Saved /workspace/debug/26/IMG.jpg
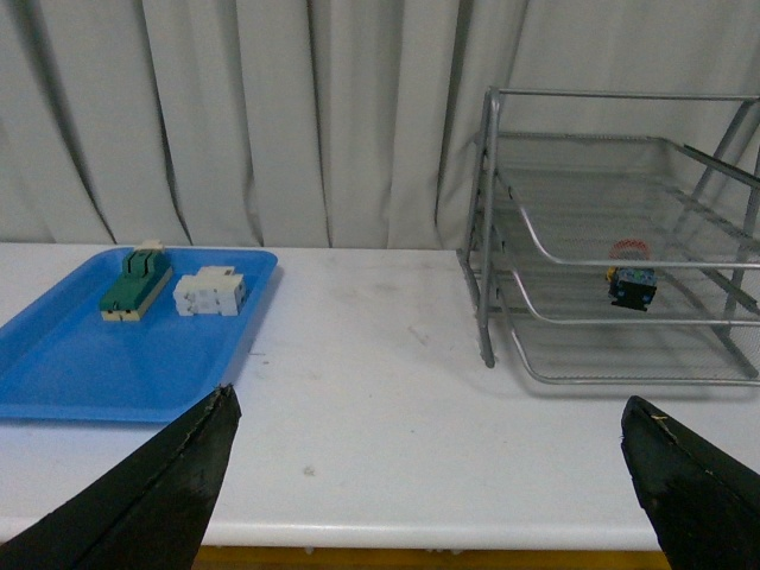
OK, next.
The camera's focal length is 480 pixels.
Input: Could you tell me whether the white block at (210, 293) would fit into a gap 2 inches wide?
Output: no
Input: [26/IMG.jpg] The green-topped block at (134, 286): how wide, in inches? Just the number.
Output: 2.0
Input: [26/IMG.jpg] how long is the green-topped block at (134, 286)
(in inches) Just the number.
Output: 4.5
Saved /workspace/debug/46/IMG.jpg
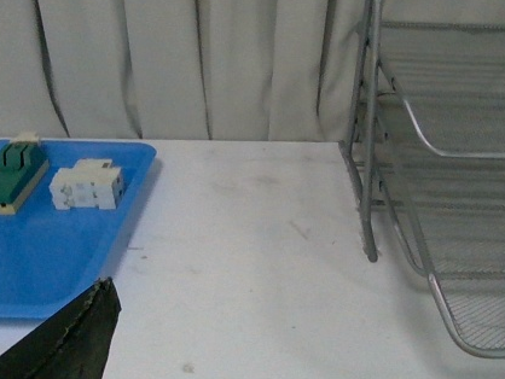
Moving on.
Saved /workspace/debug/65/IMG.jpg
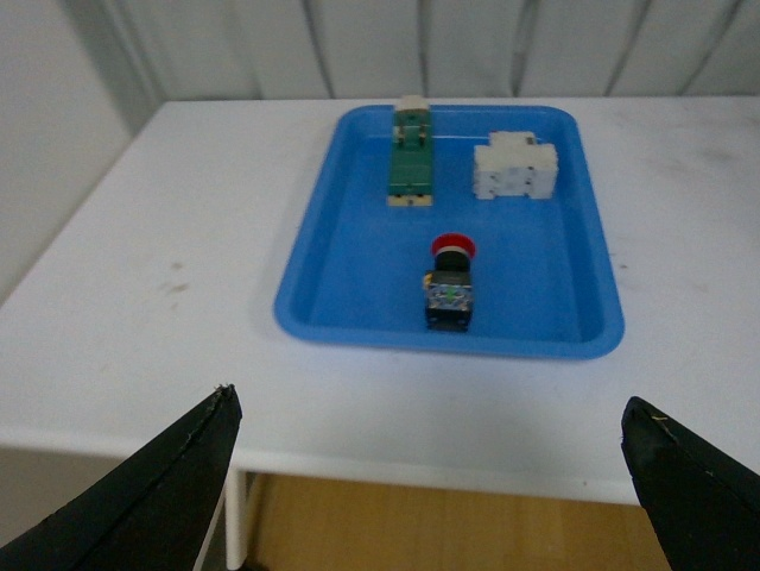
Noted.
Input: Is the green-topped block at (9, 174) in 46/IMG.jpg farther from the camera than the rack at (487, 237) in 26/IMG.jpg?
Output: yes
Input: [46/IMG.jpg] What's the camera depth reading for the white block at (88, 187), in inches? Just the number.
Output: 21.9
